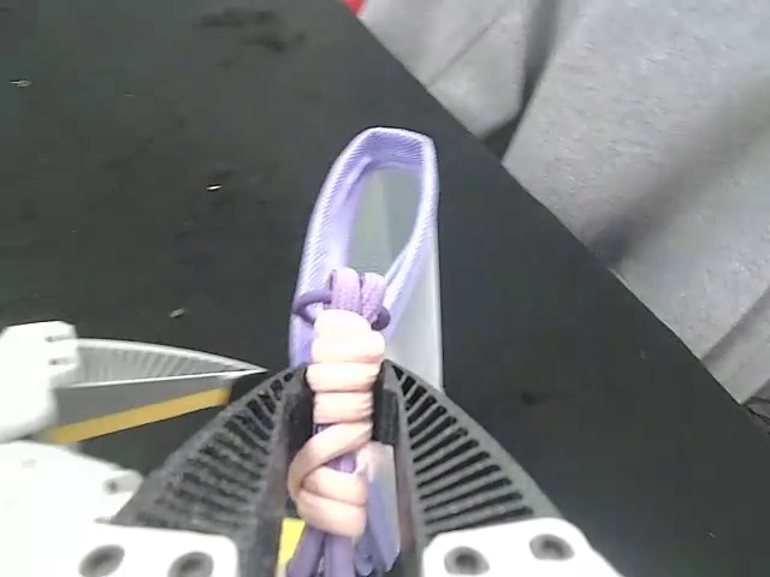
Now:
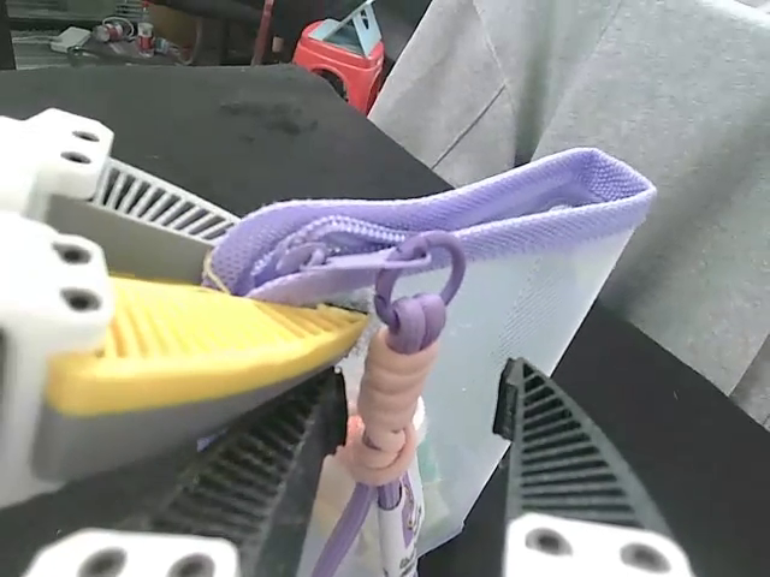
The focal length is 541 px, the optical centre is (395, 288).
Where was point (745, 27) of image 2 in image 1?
out of view
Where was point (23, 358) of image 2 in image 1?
out of view
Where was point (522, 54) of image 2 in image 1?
out of view
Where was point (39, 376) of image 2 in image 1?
out of view
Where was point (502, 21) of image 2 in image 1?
out of view
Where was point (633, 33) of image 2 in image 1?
out of view
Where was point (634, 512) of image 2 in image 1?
on the gripper
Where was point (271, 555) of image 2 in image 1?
on the gripper
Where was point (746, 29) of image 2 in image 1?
out of view
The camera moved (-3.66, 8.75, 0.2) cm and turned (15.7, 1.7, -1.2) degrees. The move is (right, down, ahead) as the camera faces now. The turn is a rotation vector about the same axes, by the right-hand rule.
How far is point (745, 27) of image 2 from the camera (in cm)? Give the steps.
Same point in image 1: out of view, so can't triangulate
Estimated depth ~ 42.4 cm
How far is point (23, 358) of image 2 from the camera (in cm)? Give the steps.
Same point in image 1: out of view, so can't triangulate
Estimated depth ~ 6.5 cm
